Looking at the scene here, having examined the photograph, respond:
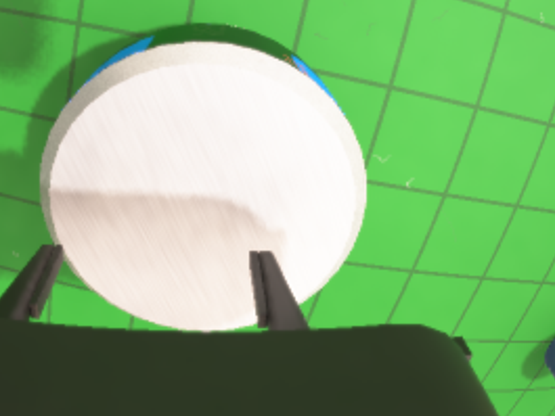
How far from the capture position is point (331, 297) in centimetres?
19.3

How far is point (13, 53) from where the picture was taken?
13.9 cm

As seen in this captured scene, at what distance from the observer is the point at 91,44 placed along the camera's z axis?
0.460ft

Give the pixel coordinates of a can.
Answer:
(202,176)

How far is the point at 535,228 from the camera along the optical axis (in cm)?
18.9

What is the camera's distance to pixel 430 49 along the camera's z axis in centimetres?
15.1

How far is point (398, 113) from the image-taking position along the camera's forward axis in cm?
16.0
